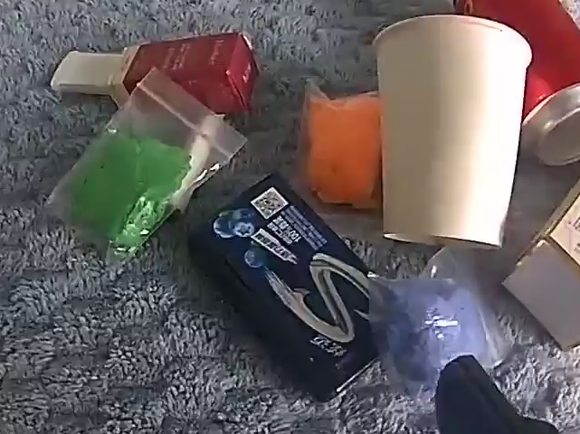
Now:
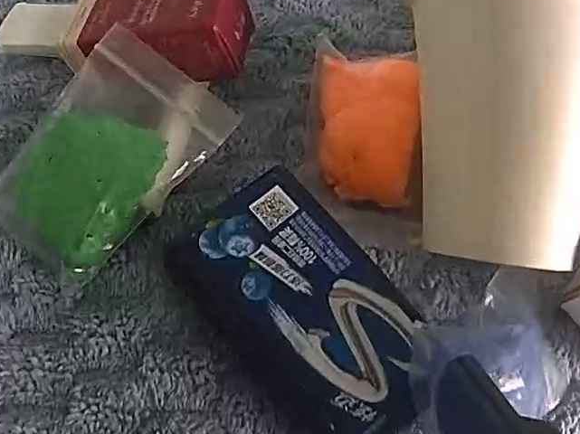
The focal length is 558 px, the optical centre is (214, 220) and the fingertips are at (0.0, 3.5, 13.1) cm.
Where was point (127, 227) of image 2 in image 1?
[159, 218]
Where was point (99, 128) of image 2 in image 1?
[139, 146]
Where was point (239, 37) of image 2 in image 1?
[246, 80]
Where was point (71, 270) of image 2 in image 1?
[114, 250]
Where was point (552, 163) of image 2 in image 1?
[476, 164]
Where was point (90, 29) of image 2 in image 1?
[133, 73]
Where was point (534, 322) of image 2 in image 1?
[480, 296]
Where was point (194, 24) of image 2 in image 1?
[212, 70]
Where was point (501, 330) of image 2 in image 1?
[437, 281]
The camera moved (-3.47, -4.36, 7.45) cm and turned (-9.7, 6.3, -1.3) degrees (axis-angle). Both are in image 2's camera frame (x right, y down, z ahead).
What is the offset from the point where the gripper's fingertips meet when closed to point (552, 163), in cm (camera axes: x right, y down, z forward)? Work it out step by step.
In image 1: (476, 164)
Lens distortion: too large to triangulate
Depth by eye ~ 13.6 cm
Right of the camera ~ 9.5 cm
Down from the camera ~ -1.6 cm
Offset = (right, down, depth) - fingertips = (9.5, -1.6, 13.6) - (0.0, 3.5, 13.1) = (9.5, -5.1, 0.5) cm
Would closing now pinch that exact spot? no
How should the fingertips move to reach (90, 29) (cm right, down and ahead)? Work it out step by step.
In image 1: (133, 73)
Lens distortion: too large to triangulate
Depth by eye ~ 19.5 cm
Right of the camera ~ -4.6 cm
Down from the camera ~ -7.1 cm
Offset = (right, down, depth) - fingertips = (-4.6, -7.1, 19.5) - (0.0, 3.5, 13.1) = (-4.6, -10.6, 6.4) cm
Would closing now pinch that exact spot? no
